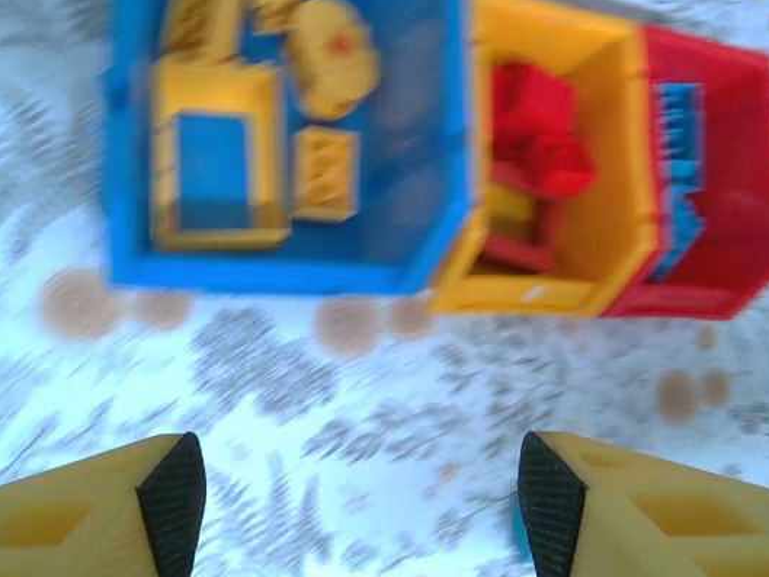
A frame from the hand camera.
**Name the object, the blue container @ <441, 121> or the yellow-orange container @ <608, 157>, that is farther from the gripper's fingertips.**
yellow-orange container

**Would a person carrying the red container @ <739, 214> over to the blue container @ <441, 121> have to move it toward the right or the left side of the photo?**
left

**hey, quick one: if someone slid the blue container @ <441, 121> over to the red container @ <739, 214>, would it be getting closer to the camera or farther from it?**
farther

